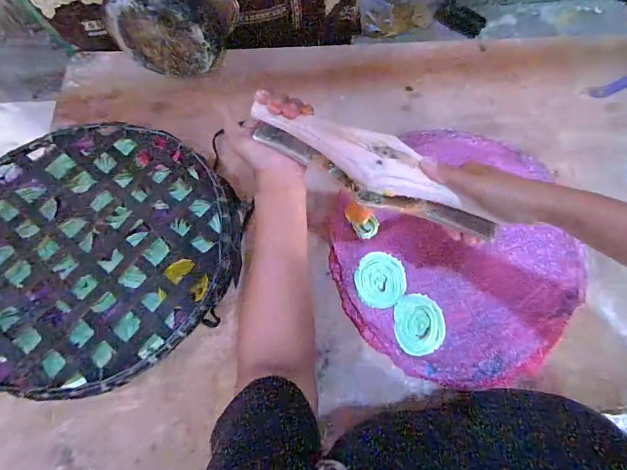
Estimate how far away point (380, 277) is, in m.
0.505
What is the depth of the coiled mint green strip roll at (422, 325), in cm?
48.8
